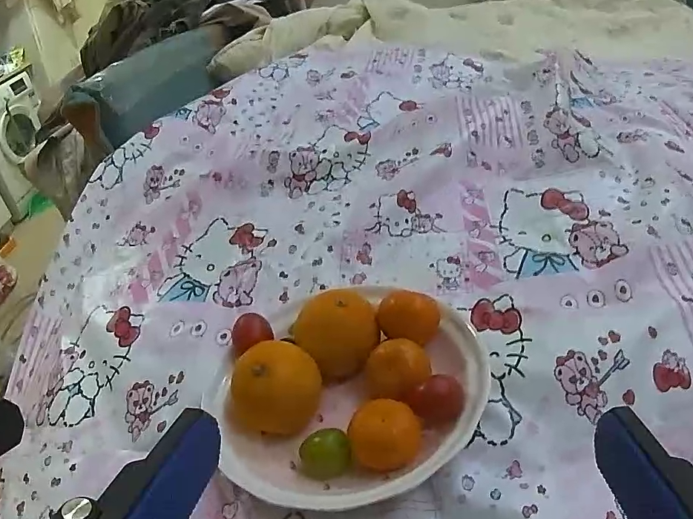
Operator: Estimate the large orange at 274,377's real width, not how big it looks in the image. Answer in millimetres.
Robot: 59
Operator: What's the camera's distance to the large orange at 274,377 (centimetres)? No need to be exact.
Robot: 27
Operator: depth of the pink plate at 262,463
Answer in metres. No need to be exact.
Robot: 0.27
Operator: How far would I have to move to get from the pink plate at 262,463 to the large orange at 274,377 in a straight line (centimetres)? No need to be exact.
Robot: 6
